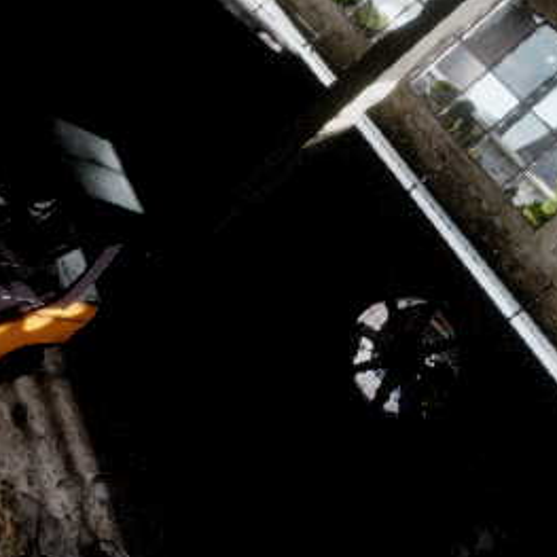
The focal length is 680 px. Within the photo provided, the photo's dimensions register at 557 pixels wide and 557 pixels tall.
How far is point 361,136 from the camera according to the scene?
31.3ft

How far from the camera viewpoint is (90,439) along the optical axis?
26.1 ft

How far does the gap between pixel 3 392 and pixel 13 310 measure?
1148mm

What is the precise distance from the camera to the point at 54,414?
7.76 metres

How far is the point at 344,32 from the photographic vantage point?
510 inches

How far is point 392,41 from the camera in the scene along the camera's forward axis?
886 centimetres

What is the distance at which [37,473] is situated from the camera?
7.14m

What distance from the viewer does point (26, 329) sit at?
22.4 ft

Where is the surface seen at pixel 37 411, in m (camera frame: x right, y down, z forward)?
(-2.41, 1.24, 7.59)

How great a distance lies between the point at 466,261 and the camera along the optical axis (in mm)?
8875

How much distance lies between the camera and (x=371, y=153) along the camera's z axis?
9.54 meters

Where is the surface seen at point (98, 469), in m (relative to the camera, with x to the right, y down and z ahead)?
(-1.81, 1.85, 7.80)

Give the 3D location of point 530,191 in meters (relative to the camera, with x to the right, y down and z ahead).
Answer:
(20.63, -7.20, 53.48)
